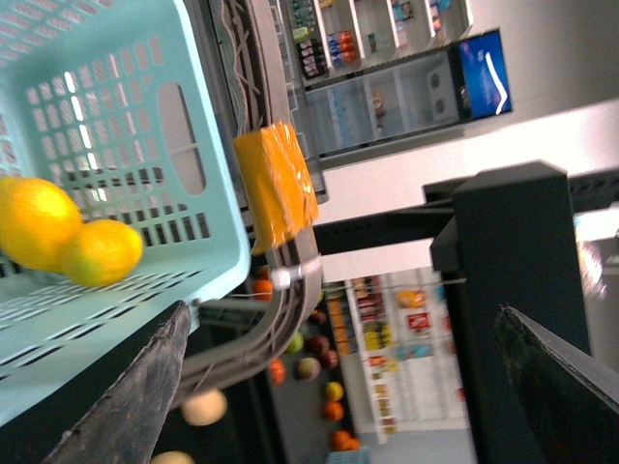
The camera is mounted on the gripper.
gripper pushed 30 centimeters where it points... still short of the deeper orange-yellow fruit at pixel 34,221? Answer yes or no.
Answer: No.
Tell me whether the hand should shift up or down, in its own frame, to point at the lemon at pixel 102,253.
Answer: For pointing at the lemon at pixel 102,253, the required vertical shift in the gripper's own frame is down.
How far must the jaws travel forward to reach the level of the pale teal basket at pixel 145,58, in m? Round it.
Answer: Estimated 0.31 meters.
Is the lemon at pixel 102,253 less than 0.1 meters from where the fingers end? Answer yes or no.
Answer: No.
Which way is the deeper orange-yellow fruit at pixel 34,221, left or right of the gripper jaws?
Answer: For the deeper orange-yellow fruit at pixel 34,221, it's left.
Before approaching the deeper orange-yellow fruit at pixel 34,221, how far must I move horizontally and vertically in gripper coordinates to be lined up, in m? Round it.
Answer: The in-plane displacement from the gripper axis to the deeper orange-yellow fruit at pixel 34,221 amounts to 0.23 meters to the left and 0.07 meters down.
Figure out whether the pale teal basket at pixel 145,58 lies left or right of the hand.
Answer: I'd say left.
